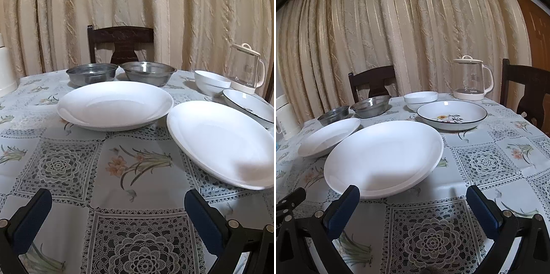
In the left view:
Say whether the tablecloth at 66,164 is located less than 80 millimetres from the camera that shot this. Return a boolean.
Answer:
False
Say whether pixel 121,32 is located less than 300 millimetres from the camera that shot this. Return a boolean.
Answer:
False
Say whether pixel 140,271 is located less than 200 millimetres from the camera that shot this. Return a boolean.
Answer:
True
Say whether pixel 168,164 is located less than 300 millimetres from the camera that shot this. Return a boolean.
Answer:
True
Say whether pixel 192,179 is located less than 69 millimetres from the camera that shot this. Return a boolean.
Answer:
False
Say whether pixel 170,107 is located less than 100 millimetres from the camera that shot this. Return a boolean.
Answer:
False
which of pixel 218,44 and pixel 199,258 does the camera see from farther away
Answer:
Pixel 218,44.
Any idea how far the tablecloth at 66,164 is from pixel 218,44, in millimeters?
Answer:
999 millimetres.
